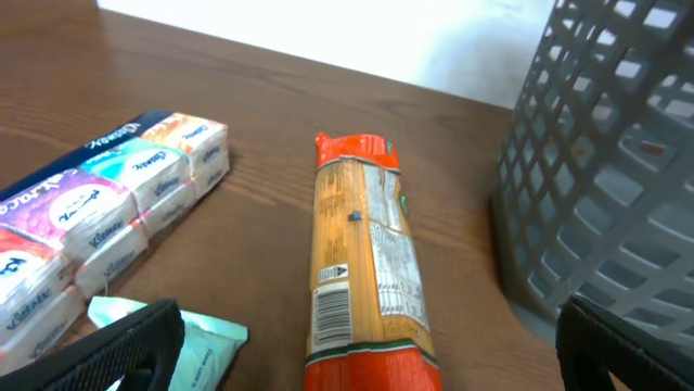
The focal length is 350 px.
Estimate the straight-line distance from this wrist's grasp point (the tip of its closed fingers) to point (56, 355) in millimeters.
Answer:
62

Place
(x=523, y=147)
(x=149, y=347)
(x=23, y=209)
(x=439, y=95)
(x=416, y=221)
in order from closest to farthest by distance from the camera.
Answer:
(x=149, y=347), (x=23, y=209), (x=523, y=147), (x=416, y=221), (x=439, y=95)

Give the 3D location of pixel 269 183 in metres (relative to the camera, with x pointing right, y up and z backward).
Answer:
(-0.079, 0.013, -0.346)

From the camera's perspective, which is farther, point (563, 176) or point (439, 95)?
point (439, 95)

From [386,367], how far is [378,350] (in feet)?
0.034

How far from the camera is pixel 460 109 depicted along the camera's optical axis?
549mm

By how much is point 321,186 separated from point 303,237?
50mm

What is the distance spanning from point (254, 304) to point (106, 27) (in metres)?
0.561

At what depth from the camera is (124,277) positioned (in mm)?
244

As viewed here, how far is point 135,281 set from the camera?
0.245 metres

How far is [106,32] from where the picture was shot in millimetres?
541

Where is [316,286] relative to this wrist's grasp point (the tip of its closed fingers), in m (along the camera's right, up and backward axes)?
(-0.022, -0.029, -0.150)

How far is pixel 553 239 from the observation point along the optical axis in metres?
0.219

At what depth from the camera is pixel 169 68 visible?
0.486 metres

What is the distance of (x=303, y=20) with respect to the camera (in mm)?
564

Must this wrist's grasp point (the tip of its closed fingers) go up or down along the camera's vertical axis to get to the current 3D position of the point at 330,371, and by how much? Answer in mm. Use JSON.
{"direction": "down", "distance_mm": 66}

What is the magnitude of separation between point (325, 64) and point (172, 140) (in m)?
0.371

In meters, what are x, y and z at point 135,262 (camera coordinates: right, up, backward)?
(-0.154, -0.048, -0.251)

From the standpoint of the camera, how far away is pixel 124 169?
0.240m

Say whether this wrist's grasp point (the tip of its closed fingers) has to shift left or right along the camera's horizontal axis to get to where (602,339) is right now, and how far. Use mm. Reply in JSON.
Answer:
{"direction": "right", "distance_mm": 50}

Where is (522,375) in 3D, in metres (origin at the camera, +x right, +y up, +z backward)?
(0.120, -0.124, -0.242)

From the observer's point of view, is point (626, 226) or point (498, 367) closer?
point (626, 226)

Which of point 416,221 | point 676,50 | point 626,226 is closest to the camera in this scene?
point 676,50

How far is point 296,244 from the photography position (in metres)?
0.294

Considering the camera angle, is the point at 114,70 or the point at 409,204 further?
the point at 114,70

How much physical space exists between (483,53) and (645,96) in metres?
0.432

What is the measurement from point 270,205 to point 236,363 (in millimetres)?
142
